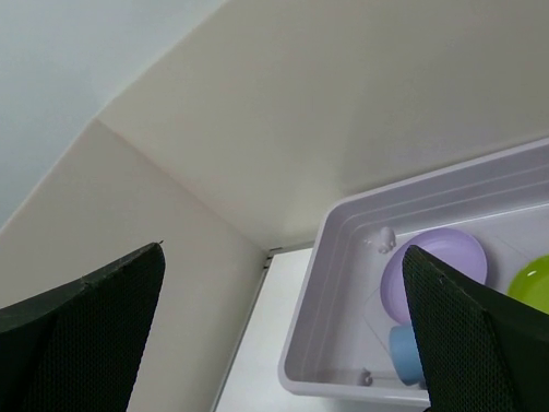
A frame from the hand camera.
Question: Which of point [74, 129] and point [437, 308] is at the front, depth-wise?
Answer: Point [437, 308] is closest.

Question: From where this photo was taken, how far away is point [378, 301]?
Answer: Close to 80.0 centimeters.

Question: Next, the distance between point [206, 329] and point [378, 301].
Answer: Estimated: 44.5 centimeters.

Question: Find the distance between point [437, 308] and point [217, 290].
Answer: Somewhere around 100.9 centimeters.

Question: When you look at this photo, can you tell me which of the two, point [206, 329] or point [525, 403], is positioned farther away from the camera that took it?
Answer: Looks like point [206, 329].

